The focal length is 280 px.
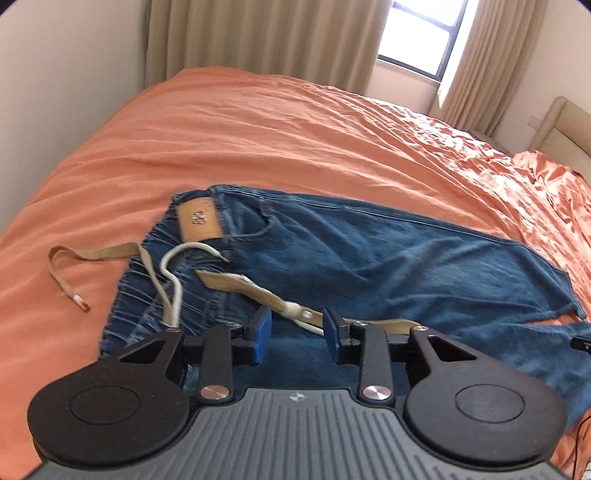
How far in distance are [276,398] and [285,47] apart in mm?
1696

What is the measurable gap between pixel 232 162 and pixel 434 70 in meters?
2.025

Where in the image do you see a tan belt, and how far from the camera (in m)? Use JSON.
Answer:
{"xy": [266, 291], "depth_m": 0.253}

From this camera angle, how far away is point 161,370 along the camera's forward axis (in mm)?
65

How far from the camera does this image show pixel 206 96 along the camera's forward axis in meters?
0.616

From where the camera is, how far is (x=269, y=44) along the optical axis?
1.254m

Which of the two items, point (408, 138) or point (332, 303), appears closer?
point (332, 303)

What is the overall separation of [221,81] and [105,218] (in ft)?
2.192

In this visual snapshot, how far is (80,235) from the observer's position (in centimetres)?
25.5

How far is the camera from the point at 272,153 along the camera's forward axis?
18.40 inches

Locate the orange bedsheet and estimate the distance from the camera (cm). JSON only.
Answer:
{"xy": [277, 140], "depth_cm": 52.2}

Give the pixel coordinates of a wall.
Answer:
[66, 74]

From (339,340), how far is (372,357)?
0.094 feet

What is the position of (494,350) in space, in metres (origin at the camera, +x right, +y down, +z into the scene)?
(0.247, 0.130, 0.263)

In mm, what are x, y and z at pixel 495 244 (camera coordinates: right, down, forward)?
(418, -7, 476)

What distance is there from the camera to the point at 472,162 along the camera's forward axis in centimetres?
77.8

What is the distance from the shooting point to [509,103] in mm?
1496

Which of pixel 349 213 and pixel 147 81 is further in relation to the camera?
pixel 147 81

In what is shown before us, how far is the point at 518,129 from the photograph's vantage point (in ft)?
4.823

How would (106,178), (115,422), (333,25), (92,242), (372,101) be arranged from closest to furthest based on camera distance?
(115,422) → (92,242) → (106,178) → (372,101) → (333,25)

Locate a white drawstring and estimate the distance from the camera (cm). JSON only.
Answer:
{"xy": [177, 297], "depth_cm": 22.4}
